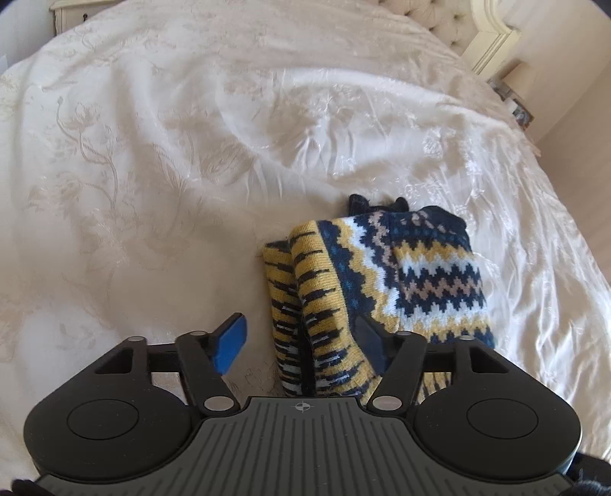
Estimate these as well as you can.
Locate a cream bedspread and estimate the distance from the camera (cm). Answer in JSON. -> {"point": [191, 153], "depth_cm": 24.7}
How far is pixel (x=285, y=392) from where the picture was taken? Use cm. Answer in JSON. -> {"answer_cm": 18.6}
